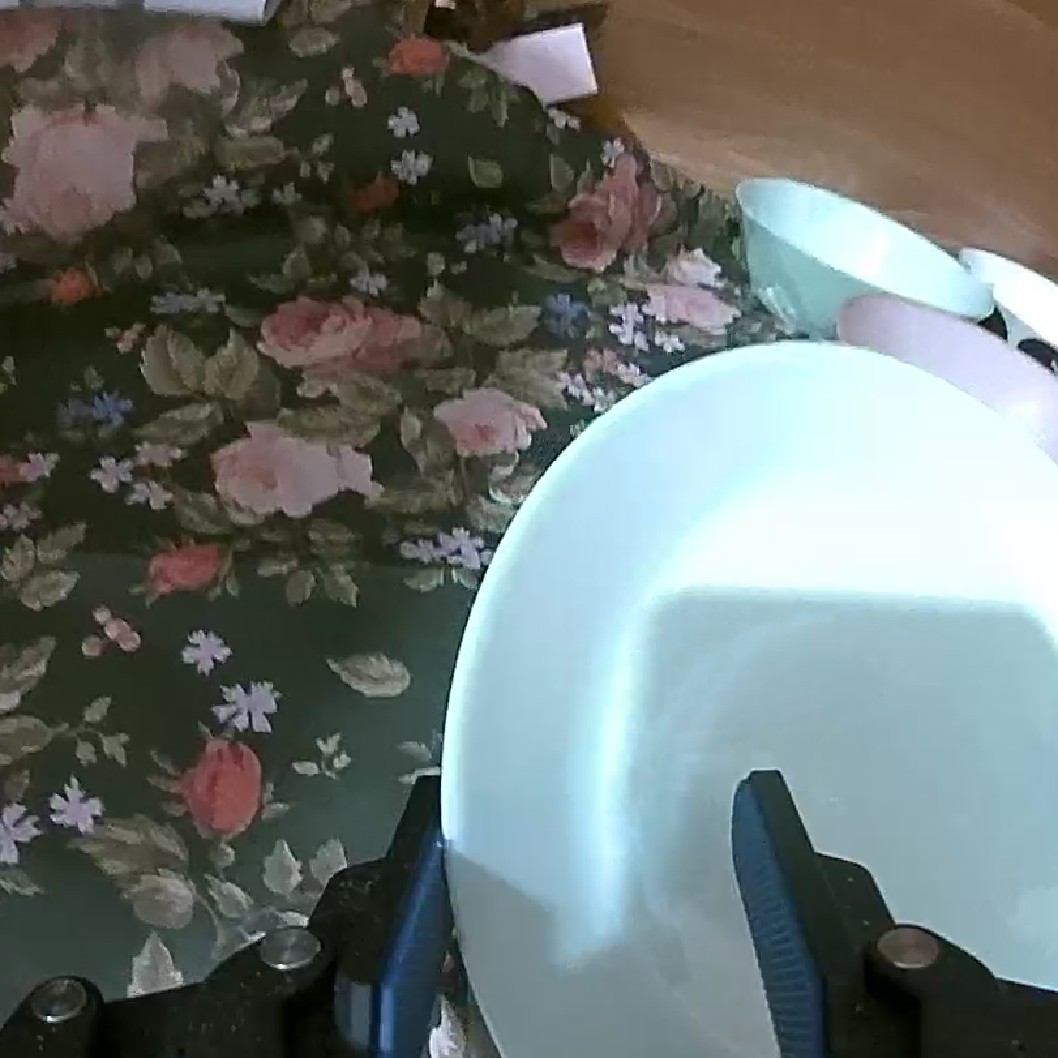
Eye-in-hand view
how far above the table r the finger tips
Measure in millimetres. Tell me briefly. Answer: The tool tip's height over the table is 48mm.
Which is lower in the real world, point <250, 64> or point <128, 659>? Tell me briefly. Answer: The one that's lower is point <128, 659>.
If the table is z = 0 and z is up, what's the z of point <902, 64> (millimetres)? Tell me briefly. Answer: Relative to the table, the height of point <902, 64> is 134mm.
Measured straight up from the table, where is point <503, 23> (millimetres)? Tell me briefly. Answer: Measured up from the table, point <503, 23> is at 101mm.
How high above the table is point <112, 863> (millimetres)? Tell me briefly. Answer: Measured up from the table, point <112, 863> is at 0mm.
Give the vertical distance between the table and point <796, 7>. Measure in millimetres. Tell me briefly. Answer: Point <796, 7> is 141mm above the table.
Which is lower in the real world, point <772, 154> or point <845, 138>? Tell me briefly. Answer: Of point <772, 154> and point <845, 138>, point <772, 154> is lower.
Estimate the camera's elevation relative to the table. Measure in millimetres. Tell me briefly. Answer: The camera is 165mm above the table.
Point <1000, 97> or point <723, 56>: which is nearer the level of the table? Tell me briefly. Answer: Of point <1000, 97> and point <723, 56>, point <723, 56> is lower.
